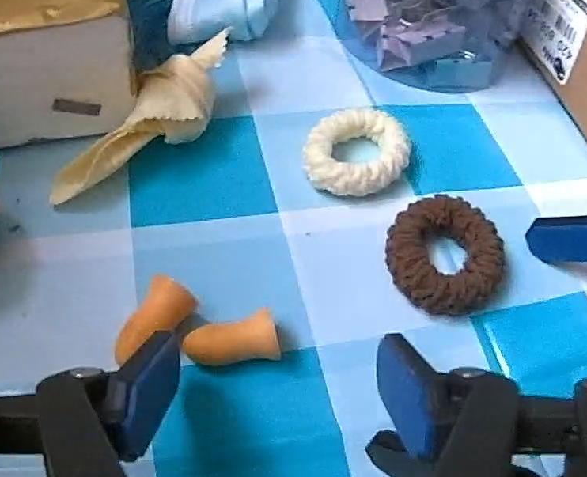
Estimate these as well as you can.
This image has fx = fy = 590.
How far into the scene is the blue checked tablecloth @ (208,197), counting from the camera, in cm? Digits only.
22.4

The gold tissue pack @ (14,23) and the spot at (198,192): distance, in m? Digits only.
0.095

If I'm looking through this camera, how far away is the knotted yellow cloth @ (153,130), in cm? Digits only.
21.8

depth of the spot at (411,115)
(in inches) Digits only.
10.6

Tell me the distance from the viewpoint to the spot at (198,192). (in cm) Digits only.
22.5

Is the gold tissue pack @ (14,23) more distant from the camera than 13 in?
nope

